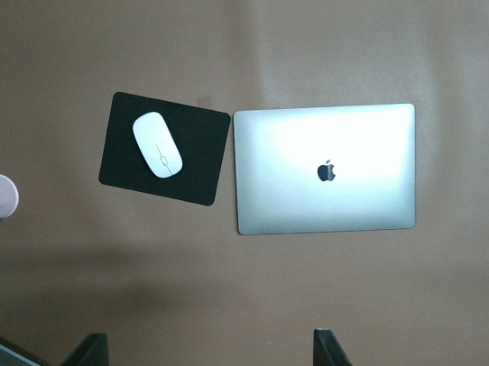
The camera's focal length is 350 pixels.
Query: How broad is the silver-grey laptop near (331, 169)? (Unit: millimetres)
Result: The silver-grey laptop near (331, 169) is approximately 210 millimetres in width.
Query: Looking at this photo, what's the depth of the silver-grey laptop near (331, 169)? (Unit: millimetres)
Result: From where the picture was taken, the silver-grey laptop near (331, 169) is about 590 millimetres away.
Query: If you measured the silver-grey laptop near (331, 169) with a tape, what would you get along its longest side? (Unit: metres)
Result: Measured along its longest side, the silver-grey laptop near (331, 169) is about 0.301 metres.
